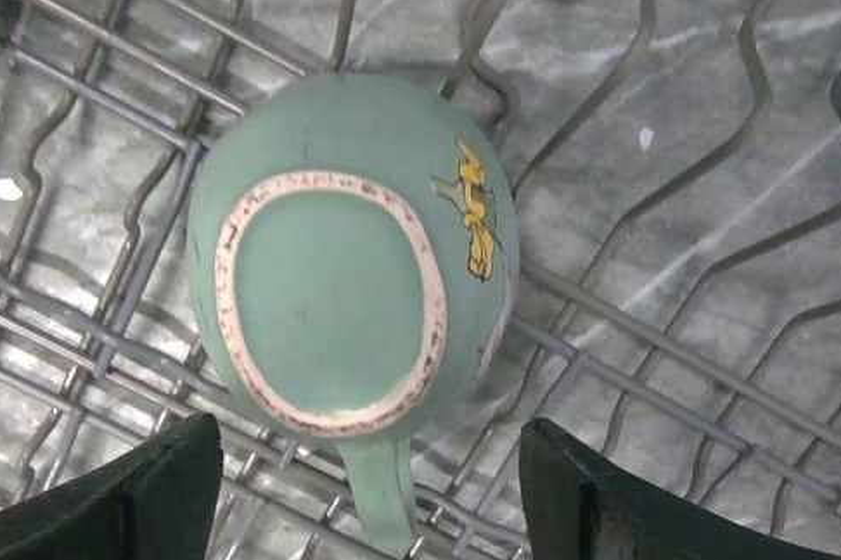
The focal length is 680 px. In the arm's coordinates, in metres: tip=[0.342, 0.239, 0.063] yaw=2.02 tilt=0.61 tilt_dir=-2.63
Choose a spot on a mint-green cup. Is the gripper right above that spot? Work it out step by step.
Mint-green cup: at (348, 284)
Spot straight below the gripper: (381, 424)
Error right in the image ≈ -0.005 m
Error up in the image ≈ 0.034 m
Image right, in the arm's axes = (cos(yaw), sin(yaw)) = (cos(2.02), sin(2.02)) = (-0.434, 0.901)
Image up, in the arm's axes = (-sin(yaw), cos(yaw)) = (-0.901, -0.434)
Move = error right × image right + error up × image up = -0.005 × (-0.434, 0.901) + 0.034 × (-0.901, -0.434) = (-0.028, -0.019) m
Goal = tip + move = (0.342, 0.239) + (-0.028, -0.019) = (0.314, 0.220) m
Distance to move = √((-0.028)² + (-0.019)²) = 0.034 m
Lined up (within 0.02 m)? 0.034 ≥ 0.02, so no
